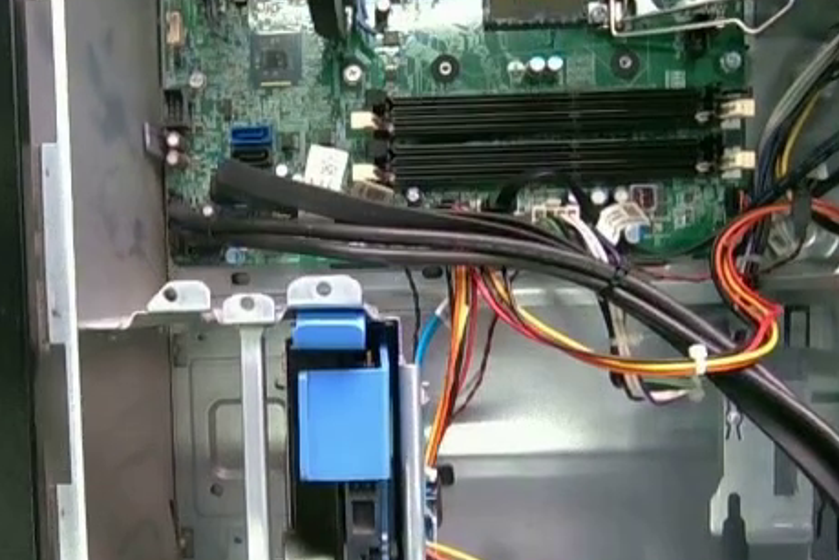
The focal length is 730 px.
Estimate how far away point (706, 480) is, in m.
0.322
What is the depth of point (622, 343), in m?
0.256
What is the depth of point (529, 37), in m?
0.301
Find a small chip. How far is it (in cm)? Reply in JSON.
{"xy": [278, 53], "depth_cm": 30.5}
